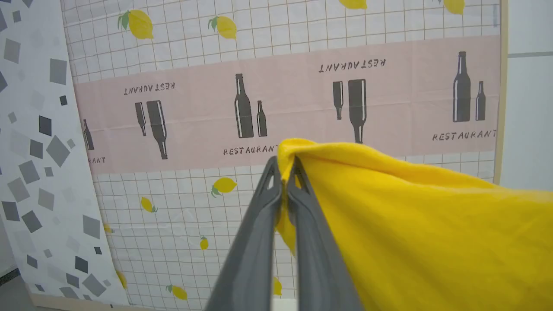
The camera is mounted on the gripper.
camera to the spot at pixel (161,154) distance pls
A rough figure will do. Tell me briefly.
Close to 0.66 m.

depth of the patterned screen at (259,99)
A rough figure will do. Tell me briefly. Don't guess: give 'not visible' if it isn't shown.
Approximately 0.61 m.

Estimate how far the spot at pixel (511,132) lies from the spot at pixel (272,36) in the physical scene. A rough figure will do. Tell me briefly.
0.72 m

